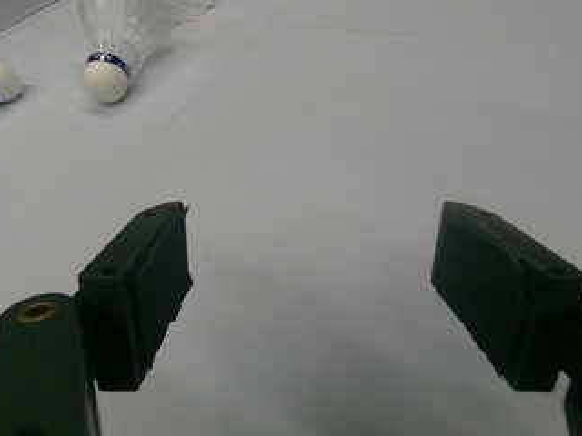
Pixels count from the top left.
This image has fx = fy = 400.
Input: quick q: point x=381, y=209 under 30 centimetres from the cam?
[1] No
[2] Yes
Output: [2]
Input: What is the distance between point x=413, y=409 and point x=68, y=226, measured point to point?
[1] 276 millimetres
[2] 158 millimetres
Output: [2]
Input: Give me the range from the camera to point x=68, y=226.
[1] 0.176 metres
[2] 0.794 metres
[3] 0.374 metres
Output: [1]
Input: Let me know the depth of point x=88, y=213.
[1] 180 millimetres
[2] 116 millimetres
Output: [1]
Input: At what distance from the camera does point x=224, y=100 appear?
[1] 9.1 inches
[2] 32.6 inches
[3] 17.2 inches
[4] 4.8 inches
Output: [1]
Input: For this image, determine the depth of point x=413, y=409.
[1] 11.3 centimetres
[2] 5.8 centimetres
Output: [1]
